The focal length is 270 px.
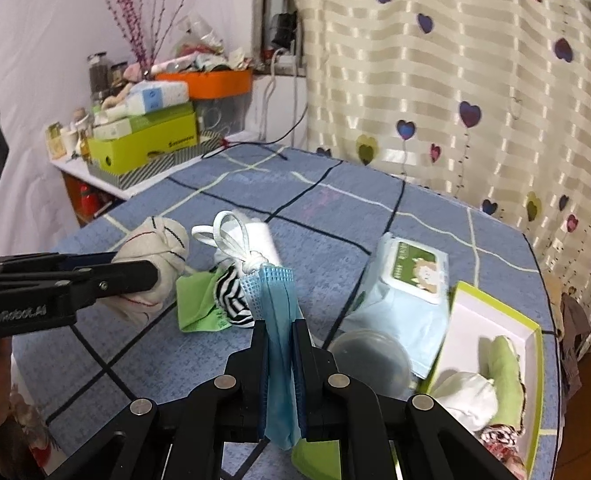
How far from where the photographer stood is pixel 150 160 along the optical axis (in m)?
0.568

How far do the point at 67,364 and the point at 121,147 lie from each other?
487 millimetres

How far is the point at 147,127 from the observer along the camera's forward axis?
0.542m

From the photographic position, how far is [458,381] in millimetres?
176

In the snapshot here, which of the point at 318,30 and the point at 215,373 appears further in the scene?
the point at 318,30

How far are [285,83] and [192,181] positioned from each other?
45.4 centimetres

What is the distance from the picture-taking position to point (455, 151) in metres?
0.579

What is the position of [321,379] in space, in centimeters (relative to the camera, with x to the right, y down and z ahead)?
(0.9, 4.5, 7.9)

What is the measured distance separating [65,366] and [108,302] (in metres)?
0.165

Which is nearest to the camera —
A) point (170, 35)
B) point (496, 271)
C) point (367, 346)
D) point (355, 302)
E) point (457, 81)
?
point (367, 346)

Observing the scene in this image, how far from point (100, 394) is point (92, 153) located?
2.035ft

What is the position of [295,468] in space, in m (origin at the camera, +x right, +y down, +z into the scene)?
(0.004, 0.179, 0.159)

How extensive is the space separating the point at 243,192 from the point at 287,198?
81 mm

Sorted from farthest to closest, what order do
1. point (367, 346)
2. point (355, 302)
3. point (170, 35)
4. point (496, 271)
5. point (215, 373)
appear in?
point (170, 35) → point (496, 271) → point (355, 302) → point (215, 373) → point (367, 346)

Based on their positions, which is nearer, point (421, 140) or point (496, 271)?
point (496, 271)

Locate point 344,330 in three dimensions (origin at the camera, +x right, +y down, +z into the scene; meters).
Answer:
(0.046, 0.083, 0.241)

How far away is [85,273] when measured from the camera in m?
0.106

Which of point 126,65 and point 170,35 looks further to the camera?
point 126,65

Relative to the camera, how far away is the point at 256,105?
803mm

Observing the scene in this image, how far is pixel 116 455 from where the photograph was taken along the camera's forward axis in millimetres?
43

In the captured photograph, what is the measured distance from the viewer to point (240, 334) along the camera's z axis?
10.14 inches

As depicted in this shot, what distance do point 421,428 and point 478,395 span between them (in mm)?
168

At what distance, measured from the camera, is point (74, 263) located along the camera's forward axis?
14.3 centimetres
